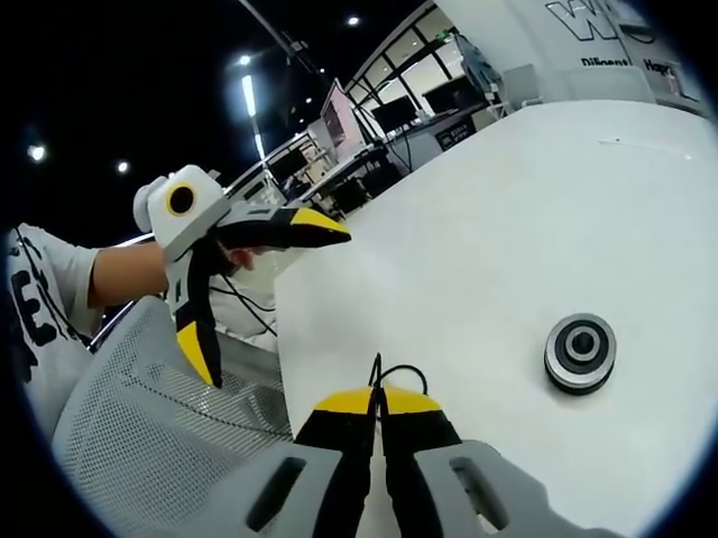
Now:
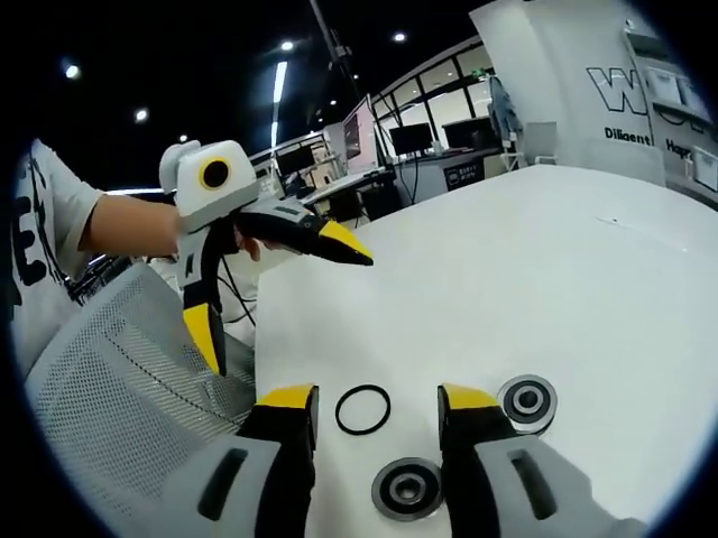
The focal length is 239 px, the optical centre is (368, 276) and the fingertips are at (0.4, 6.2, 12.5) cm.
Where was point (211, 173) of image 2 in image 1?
[177, 200]
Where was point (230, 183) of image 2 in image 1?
[198, 204]
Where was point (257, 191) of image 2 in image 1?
[230, 203]
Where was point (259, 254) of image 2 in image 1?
[252, 263]
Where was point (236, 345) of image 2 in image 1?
[267, 356]
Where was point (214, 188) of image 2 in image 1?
[185, 213]
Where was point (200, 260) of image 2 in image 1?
[186, 283]
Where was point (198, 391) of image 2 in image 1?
[240, 410]
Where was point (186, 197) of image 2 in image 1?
[162, 229]
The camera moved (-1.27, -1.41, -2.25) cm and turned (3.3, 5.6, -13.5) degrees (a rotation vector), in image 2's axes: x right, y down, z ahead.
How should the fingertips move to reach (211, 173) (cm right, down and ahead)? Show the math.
In image 1: (177, 200)
Lens distortion: too large to triangulate
Estimated depth ≈ 14.5 cm
Right of the camera ≈ -12.4 cm
Down from the camera ≈ -8.1 cm
From the fingertips = (right, down, depth) - fingertips = (-12.4, -8.1, 14.5) - (0.4, 6.2, 12.5) = (-12.8, -14.3, 2.0) cm
If I closed now, would that point be between the fingertips? no
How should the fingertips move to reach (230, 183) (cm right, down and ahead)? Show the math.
In image 1: (198, 204)
Lens distortion: too large to triangulate
Estimated depth ≈ 16.2 cm
Right of the camera ≈ -11.4 cm
Down from the camera ≈ -7.7 cm
From the fingertips = (right, down, depth) - fingertips = (-11.4, -7.7, 16.2) - (0.4, 6.2, 12.5) = (-11.8, -13.9, 3.7) cm
If I closed now, would that point be between the fingertips? no
